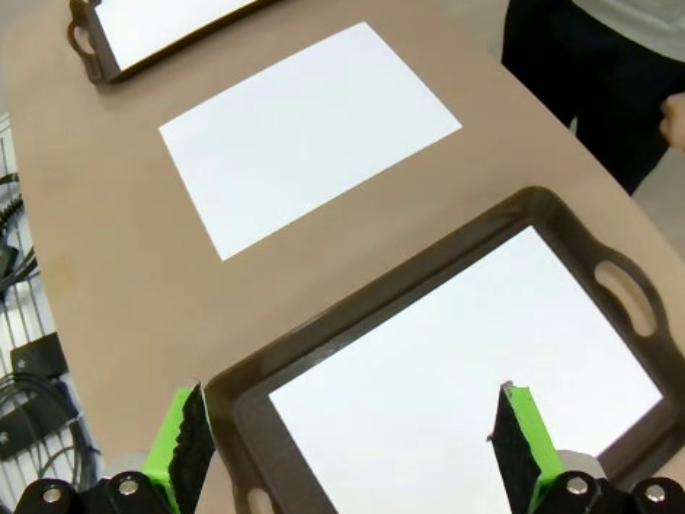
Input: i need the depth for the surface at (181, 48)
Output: 65.6 cm.
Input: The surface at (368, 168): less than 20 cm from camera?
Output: No.
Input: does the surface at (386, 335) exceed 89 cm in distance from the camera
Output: No.
